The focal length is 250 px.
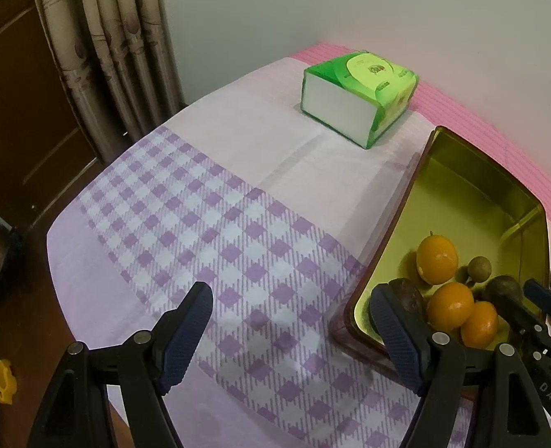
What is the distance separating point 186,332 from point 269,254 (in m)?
0.115

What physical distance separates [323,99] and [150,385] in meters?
0.279

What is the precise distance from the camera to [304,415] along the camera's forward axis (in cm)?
13.6

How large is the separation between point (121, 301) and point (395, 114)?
1.120 feet

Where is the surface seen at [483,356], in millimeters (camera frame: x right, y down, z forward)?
(70, 47, 56)

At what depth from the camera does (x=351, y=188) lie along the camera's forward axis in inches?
8.86

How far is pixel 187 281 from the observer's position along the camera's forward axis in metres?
0.183

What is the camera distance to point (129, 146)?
93.4cm

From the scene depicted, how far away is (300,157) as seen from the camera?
24.4cm

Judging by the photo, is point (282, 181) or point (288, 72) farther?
point (288, 72)

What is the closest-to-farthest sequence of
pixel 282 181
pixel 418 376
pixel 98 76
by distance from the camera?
pixel 418 376 → pixel 282 181 → pixel 98 76

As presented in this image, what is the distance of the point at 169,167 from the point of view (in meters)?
0.239

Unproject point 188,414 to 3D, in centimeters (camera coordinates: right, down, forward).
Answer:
(-6.3, 13.3, 13.3)

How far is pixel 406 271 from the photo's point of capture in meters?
0.186

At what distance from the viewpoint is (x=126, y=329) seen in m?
0.161

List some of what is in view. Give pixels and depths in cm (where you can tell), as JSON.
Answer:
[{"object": "curtain", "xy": [116, 42], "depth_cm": 56.8}, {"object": "tablecloth", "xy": [224, 228], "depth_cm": 20.5}, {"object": "door", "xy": [5, 104]}, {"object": "tissue pack", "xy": [358, 98], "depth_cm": 21.9}]

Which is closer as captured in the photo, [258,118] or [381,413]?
[381,413]

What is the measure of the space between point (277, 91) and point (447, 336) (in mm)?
328
